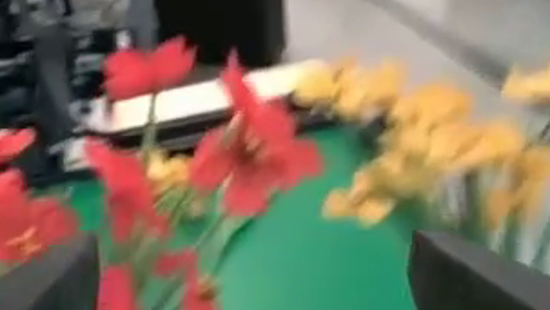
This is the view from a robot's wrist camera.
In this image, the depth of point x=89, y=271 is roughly 9.2 centimetres.
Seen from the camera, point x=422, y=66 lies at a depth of 266.6 centimetres.
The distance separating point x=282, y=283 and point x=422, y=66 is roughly 229.9 centimetres.
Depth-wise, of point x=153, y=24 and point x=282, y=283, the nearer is point x=282, y=283.
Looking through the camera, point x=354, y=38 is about 296.9 centimetres away.
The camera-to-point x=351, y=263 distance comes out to 52.6 centimetres.
